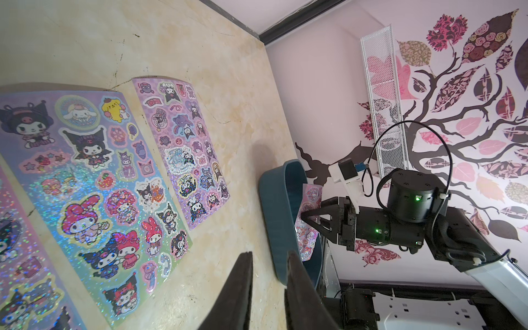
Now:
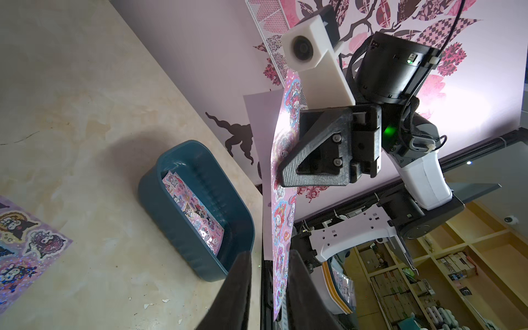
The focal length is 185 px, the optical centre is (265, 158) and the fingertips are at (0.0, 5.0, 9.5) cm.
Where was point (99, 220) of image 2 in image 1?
[240, 190]
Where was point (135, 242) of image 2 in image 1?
[251, 218]
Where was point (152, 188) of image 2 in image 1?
[273, 182]
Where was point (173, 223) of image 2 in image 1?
[277, 215]
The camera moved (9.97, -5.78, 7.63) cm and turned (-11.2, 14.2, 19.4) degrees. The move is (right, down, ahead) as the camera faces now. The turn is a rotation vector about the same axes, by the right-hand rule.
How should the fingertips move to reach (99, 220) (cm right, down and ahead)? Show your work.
In image 1: (240, 190)
Lens distortion: small
With the camera's turn undone = (240, 190) rotated by (11.2, -14.2, -19.4) degrees = (199, 170)
Shift in x = 199 − 99 = 100 px
Pixels from centre = 199 − 265 = -66 px
Depth = (focal length × move right − pixels from centre × move ahead) ÷ shift = (185 × 9.97 − (-66) × 7.63) ÷ 100 = (1844.45 − (-503.58)) ÷ 100 = 2348.03 ÷ 100 = 23.5 cm
Right of the camera ≈ -21.3 cm
Down from the camera ≈ 7.4 cm
From the fingertips = (right, down, depth) − fingertips = (-21.3, 7.4, 23.5) − (0.0, 5.0, 9.5) = (-21.3, 2.4, 14.0) cm
Between the fingers? no
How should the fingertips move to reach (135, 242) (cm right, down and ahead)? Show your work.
In image 1: (251, 218)
Lens distortion: small
With the camera's turn undone = (251, 218) rotated by (11.2, -14.2, -19.4) degrees = (221, 191)
Shift in x = 221 − 135 = 86 px
Pixels from centre = 221 − 265 = -44 px
Depth = (focal length × move right − pixels from centre × move ahead) ÷ shift = (185 × 9.97 − (-44) × 7.63) ÷ 86 = (1844.45 − (-335.72)) ÷ 86 = 2180.17 ÷ 86 = 25.4 cm
Right of the camera ≈ -17.9 cm
Down from the camera ≈ 10.9 cm
From the fingertips = (right, down, depth) − fingertips = (-17.9, 10.9, 25.4) − (0.0, 5.0, 9.5) = (-17.9, 5.9, 15.9) cm
Between the fingers? no
